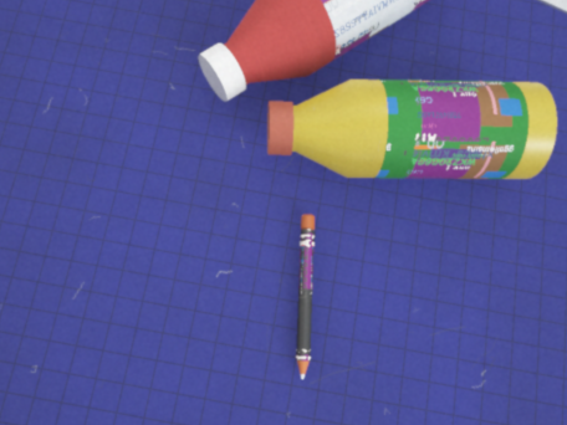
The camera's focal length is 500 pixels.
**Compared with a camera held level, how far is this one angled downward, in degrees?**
75

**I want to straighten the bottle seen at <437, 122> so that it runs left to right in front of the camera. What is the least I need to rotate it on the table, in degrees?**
1

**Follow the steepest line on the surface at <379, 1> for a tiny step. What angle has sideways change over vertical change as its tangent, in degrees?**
39

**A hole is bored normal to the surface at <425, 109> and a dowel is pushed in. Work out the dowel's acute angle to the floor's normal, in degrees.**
1

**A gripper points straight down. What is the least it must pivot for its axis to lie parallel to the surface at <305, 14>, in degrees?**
72

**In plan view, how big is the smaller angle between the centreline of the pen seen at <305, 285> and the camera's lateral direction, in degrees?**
87

